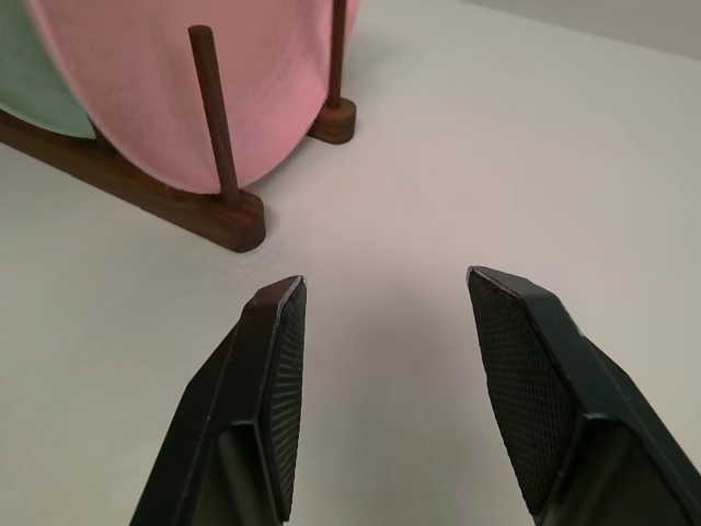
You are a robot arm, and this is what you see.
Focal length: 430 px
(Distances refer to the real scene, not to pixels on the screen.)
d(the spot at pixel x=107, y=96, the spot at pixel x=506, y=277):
13.4 cm
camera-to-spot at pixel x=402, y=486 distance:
12.4 cm
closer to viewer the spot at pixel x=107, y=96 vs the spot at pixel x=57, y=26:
the spot at pixel x=57, y=26
